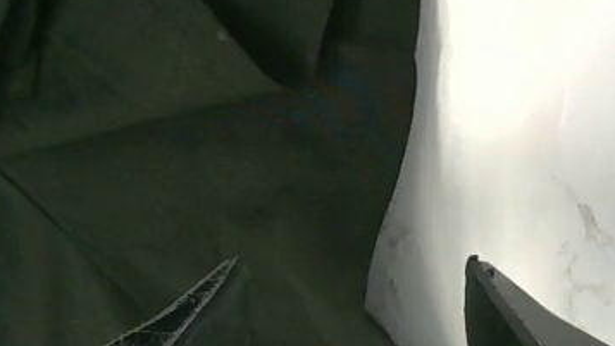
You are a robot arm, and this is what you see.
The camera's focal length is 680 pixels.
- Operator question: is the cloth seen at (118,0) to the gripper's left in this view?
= yes
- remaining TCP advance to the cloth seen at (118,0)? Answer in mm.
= 92
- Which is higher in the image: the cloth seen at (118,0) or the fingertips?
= the cloth seen at (118,0)
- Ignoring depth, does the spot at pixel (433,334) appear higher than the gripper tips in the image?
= no
